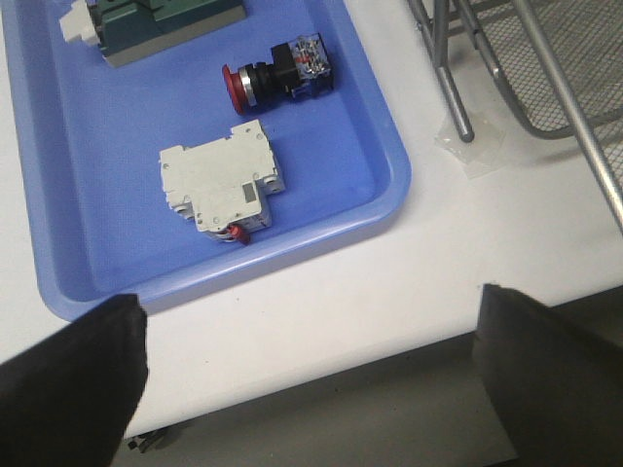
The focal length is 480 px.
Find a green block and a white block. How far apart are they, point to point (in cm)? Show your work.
Green block: pixel (165, 23), depth ≈ 36.9 cm
White block: pixel (219, 184), depth ≈ 31.4 cm
Difference in the image plane ≈ 13.6 cm
Depth difference = 36.9 − 31.4 = 5.5 cm
Straight-line distance = √(difference in the image plane² + depth difference²) = √(13.6² + 5.5²) = 14.7 cm
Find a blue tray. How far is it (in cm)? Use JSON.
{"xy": [390, 184], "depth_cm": 30.7}
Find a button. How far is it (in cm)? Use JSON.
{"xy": [277, 74], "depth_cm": 34.1}
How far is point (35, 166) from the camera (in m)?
0.350
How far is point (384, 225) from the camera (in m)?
0.329
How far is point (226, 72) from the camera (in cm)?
33.6
